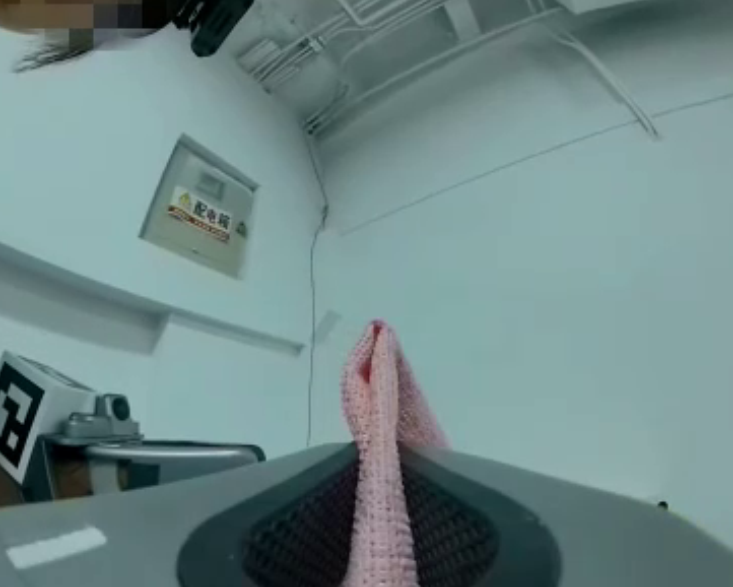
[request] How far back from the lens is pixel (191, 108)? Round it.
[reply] 1.20 m.
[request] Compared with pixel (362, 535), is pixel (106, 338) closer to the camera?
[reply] No.
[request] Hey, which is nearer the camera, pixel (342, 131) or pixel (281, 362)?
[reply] Pixel (281, 362).
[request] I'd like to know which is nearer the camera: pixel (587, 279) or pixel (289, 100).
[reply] Pixel (587, 279).
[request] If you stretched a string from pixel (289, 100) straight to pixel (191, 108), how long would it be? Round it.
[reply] 0.83 m.
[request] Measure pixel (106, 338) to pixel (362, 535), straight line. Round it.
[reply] 1.14 m.
